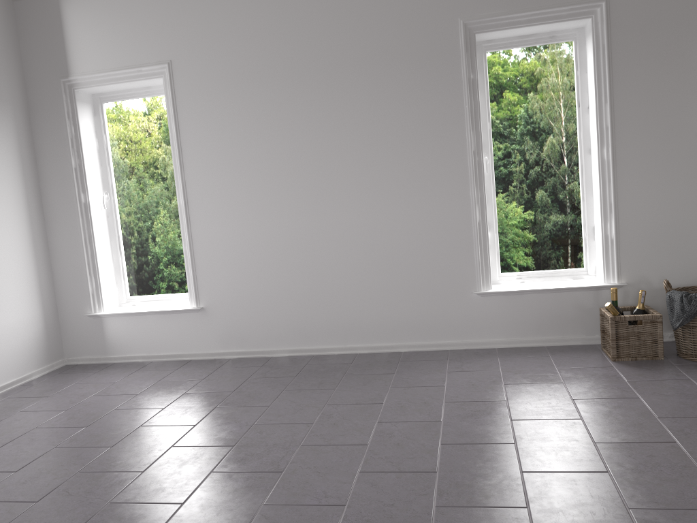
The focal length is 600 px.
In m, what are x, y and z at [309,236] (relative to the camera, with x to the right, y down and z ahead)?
(-0.26, -0.17, 4.08)

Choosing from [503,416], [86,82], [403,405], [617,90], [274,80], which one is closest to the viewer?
[503,416]

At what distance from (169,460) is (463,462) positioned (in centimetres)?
125

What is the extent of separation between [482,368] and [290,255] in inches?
58.2

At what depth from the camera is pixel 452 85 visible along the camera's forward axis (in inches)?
149

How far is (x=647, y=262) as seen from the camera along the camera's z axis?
3696 millimetres

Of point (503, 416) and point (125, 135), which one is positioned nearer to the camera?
point (503, 416)

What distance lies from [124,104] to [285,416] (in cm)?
280

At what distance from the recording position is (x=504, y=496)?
205 cm

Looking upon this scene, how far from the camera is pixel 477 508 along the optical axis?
1.99 metres

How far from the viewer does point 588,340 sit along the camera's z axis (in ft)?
12.5

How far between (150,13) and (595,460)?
3797mm

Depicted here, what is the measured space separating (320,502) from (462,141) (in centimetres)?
247

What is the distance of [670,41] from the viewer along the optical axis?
353 centimetres

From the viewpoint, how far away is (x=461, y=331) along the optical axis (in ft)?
13.0

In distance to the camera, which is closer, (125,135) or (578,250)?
(578,250)

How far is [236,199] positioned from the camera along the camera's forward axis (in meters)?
4.14

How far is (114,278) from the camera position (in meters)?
4.62

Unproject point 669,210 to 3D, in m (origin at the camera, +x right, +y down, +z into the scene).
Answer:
(1.93, -0.31, 3.64)

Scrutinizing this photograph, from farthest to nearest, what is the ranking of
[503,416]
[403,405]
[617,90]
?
[617,90], [403,405], [503,416]

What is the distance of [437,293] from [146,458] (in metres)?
2.08

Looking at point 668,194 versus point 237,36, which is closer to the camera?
point 668,194

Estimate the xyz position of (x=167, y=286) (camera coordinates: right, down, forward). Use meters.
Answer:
(-1.38, 0.19, 4.61)
